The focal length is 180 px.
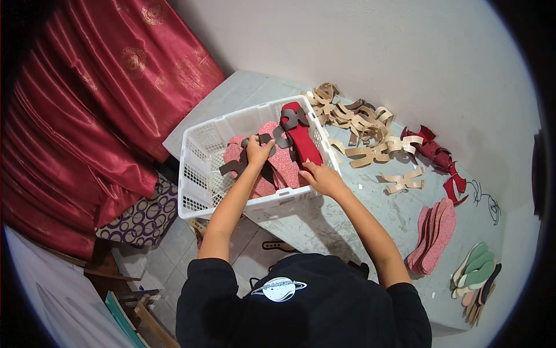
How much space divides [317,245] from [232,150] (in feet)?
1.300

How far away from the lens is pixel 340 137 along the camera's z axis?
26.69 inches

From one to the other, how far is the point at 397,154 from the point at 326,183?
44.8 centimetres

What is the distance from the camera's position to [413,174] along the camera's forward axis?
0.544m

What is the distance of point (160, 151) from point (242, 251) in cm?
91.6

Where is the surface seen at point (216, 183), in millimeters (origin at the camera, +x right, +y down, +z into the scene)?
(-222, 35, 676)

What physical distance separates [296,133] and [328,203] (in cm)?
25.3

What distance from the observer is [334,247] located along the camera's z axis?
0.513m

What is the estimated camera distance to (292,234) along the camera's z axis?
0.552m

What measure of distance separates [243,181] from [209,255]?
7.56 inches

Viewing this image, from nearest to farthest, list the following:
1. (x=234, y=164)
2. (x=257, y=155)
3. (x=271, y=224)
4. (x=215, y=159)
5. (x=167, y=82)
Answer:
(x=257, y=155) → (x=234, y=164) → (x=271, y=224) → (x=215, y=159) → (x=167, y=82)

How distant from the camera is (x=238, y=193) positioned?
0.404m

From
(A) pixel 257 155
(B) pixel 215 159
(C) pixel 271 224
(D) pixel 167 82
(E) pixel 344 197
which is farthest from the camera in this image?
(D) pixel 167 82

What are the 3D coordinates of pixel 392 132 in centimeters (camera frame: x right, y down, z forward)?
(53.5, -19.1, 65.6)

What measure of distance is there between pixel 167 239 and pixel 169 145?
3.464ft

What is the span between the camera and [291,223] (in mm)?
571

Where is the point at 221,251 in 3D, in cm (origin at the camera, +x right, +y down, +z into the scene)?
(-9.8, 14.4, 30.7)

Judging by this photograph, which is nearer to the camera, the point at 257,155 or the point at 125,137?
the point at 257,155

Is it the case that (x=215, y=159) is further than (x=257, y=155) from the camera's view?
Yes

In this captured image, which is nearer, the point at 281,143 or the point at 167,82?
the point at 281,143

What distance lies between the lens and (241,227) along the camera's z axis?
4.499ft

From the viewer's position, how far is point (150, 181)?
0.891 meters

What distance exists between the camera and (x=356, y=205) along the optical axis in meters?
0.360
